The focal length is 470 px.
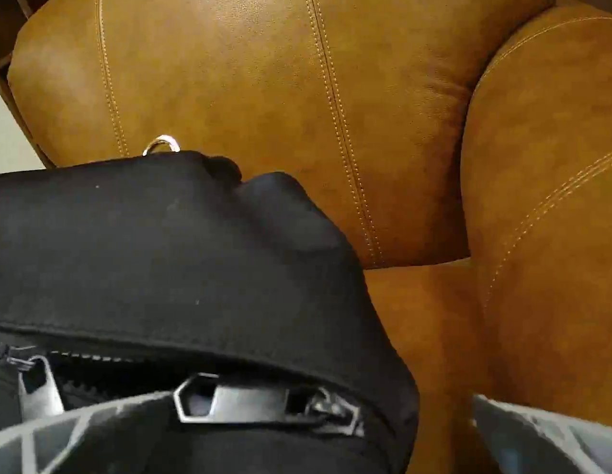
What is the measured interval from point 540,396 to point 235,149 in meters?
0.435

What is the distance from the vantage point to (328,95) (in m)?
0.509

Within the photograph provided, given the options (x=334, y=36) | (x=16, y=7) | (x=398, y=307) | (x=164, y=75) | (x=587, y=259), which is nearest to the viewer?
(x=587, y=259)

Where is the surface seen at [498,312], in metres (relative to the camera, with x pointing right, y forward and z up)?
(0.118, 0.277, -0.045)

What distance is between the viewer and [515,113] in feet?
1.243

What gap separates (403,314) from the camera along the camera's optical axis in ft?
1.370

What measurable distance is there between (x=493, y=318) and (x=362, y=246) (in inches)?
10.42

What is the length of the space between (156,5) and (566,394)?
59.9 centimetres

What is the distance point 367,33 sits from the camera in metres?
0.493

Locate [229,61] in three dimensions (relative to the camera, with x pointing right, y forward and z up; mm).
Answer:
(-88, 536, 202)

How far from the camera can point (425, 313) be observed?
41.2cm

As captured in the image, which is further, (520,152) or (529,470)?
(520,152)

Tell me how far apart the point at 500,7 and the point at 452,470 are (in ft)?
1.559

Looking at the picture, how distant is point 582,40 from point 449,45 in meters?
0.138

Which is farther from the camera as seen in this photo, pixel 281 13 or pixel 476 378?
pixel 281 13

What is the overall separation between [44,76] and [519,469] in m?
0.766

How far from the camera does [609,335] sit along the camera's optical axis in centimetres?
17.6

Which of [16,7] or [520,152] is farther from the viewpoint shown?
[16,7]

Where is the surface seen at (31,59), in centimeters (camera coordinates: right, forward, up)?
(-41.1, 67.6, 27.0)

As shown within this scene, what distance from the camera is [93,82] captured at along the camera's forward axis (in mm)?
612

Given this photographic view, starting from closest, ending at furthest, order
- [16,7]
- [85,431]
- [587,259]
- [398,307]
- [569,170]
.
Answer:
[85,431], [587,259], [569,170], [398,307], [16,7]

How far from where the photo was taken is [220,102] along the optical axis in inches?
21.48

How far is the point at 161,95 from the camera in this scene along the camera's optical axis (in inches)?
22.50
